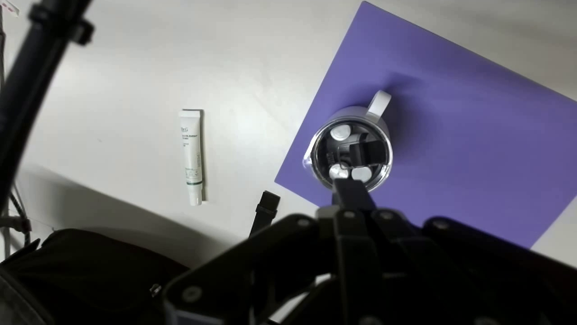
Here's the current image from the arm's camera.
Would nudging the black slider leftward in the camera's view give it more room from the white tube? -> No
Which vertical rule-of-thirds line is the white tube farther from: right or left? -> Right
